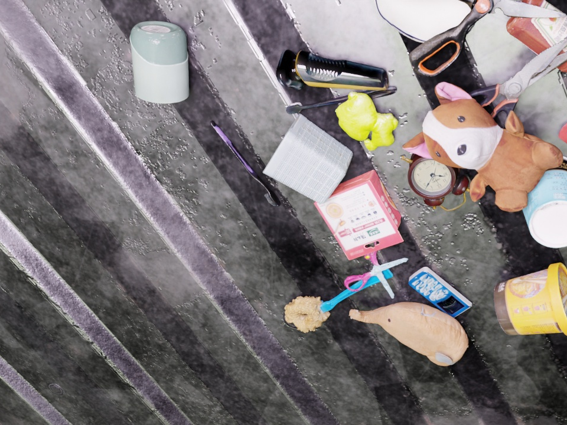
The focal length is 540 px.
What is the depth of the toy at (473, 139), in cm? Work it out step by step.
Opposite edges: (441, 82), (555, 168)
Real size across the view ≈ 20.1 cm
Size in pixels = √((555 − 441)² + (168 − 82)²) = 143 px
Depth = focal length × real size / size in pixels = 540 × 20.1 / 143 = 75.9 cm
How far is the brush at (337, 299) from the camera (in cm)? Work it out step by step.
Opposite edges: (285, 311), (393, 276)
Real size across the view ≈ 22.1 cm
Size in pixels = √((393 − 285)² + (311 − 276)²) = 114 px
Depth = focal length × real size / size in pixels = 540 × 22.1 / 114 = 104.7 cm
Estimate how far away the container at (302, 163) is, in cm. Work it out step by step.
Opposite edges: (280, 142), (341, 180)
Real size across the view ≈ 11.7 cm
Size in pixels = √((341 − 280)² + (180 − 142)²) = 72 px
Depth = focal length × real size / size in pixels = 540 × 11.7 / 72 = 87.8 cm
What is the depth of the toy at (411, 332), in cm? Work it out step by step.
Opposite edges: (352, 309), (453, 364)
Real size across the view ≈ 21.7 cm
Size in pixels = √((453 − 352)² + (364 − 309)²) = 115 px
Depth = focal length × real size / size in pixels = 540 × 21.7 / 115 = 101.9 cm
